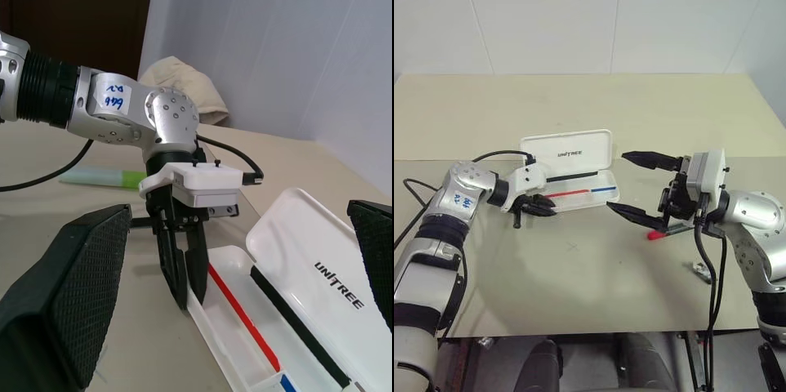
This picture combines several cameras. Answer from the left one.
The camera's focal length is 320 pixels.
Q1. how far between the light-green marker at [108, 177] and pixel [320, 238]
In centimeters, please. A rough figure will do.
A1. about 27 cm

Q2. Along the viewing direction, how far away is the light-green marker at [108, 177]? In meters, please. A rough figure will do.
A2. about 0.43 m

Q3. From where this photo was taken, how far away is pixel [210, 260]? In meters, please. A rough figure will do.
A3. about 0.35 m

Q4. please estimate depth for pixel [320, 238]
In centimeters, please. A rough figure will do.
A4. about 30 cm

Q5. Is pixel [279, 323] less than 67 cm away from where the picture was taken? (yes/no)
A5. yes

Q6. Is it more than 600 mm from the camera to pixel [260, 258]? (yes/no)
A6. no

